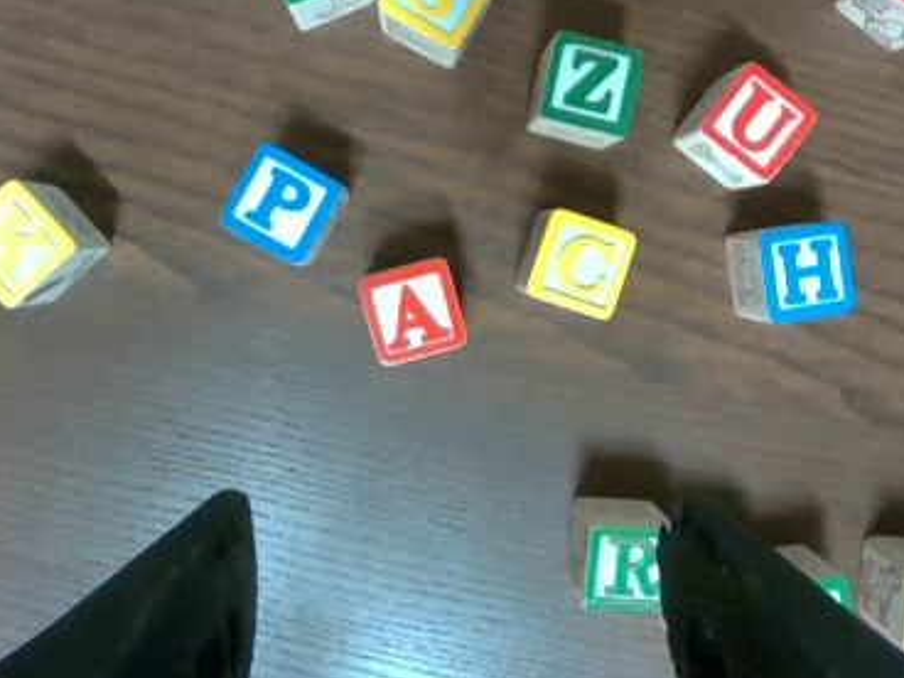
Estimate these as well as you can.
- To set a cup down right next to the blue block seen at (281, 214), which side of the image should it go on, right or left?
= left
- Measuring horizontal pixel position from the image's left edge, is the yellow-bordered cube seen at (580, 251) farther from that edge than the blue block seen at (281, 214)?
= yes
